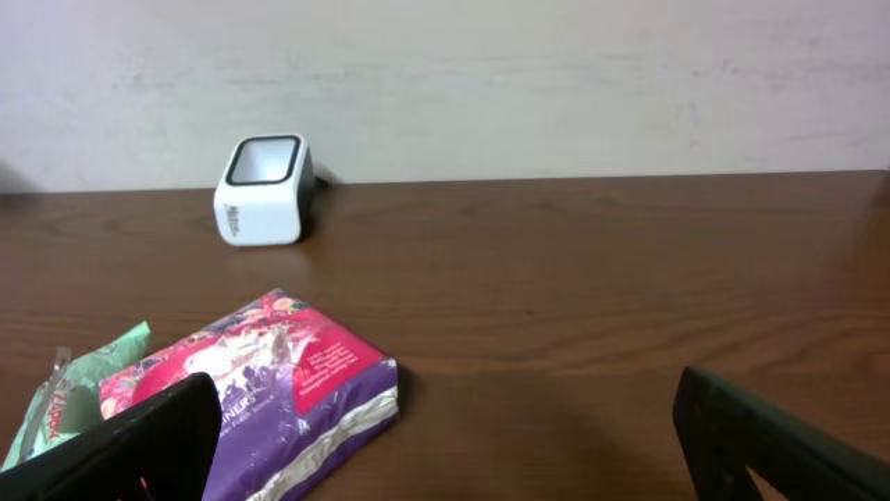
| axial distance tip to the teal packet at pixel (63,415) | 113 mm |
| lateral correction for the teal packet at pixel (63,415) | Left |
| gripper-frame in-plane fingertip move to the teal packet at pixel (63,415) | Left: 209 mm; down: 115 mm |
